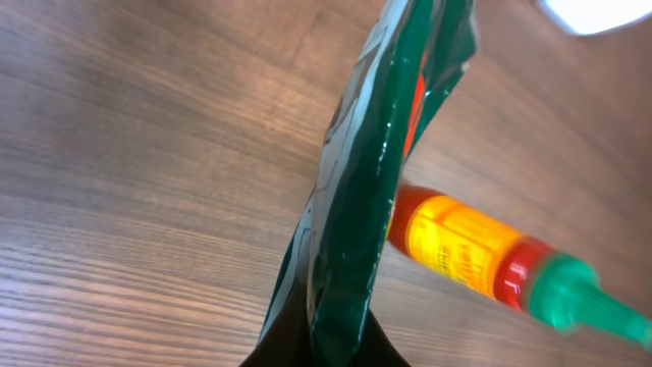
From where the picture was taken, the surface at <462, 89> is about 308 mm away.
The surface at <545, 251> and the surface at <155, 248> sit about 250 mm from each other.
Ranking the surface at <545, 251> and the surface at <173, 81> by depth, the farther comes out as the surface at <173, 81>.
Measured from the camera, the surface at <282, 193> is 261 mm away.
By my estimate, the surface at <155, 248> is 233 mm from the camera.
Of the surface at <543, 24> and the surface at <542, 194>, the one with the larger depth is the surface at <542, 194>.
